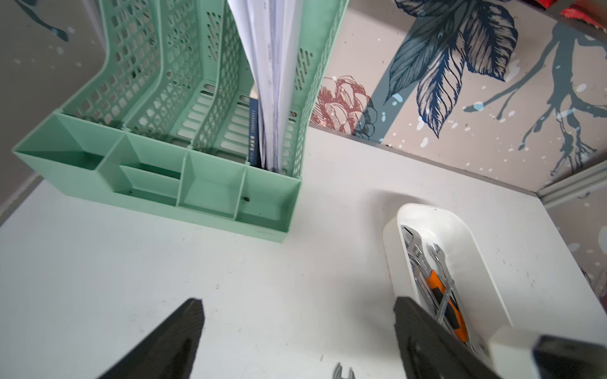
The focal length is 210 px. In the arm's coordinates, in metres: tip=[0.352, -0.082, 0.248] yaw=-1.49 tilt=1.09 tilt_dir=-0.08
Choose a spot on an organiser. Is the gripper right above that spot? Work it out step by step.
Organiser: pixel (142, 145)
Where the gripper would land: (248, 328)
Gap right in the picture ≈ -0.178 m
Gap up in the picture ≈ 0.200 m
Picture right, in the arm's axes = (cos(yaw), sin(yaw)) = (cos(-1.49), sin(-1.49)) = (0.081, -0.997)
Picture up, in the arm's axes = (-sin(yaw), cos(yaw)) = (0.997, 0.081)
Move = gap right × picture right + gap up × picture up = -0.178 × (0.081, -0.997) + 0.200 × (0.997, 0.081) = (0.185, 0.194) m
Target = tip + move = (0.352, -0.082) + (0.185, 0.194) = (0.537, 0.112) m
Distance to move = √(0.185² + 0.194²) = 0.268 m
Lined up (within 0.02 m)? 0.268 ≥ 0.02, so no
